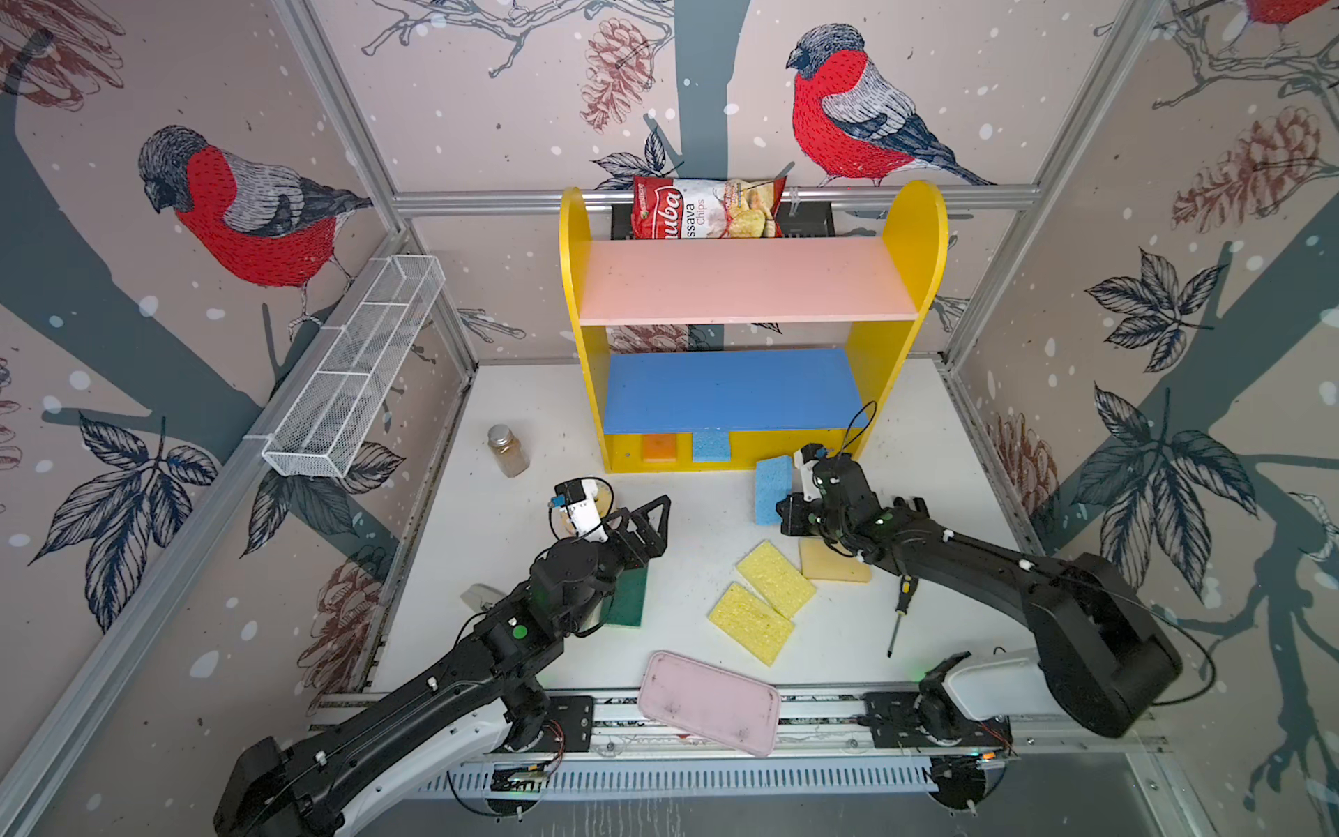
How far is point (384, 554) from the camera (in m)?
0.943
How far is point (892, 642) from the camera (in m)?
0.819
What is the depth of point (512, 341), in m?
1.229
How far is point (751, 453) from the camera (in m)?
1.038
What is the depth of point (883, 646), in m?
0.821
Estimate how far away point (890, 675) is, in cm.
80.5
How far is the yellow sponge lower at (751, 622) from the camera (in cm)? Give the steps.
Physical span ≈ 12.9 cm
Endpoints: (718, 597), (784, 648)
Span in the image = √((784 − 718)² + (648 − 597)²) = 83 px
Focal length ≈ 510 px
Distance from the camera = focal length × physical span ÷ span in the image = 510 × 12.9 ÷ 83 = 79.3 cm
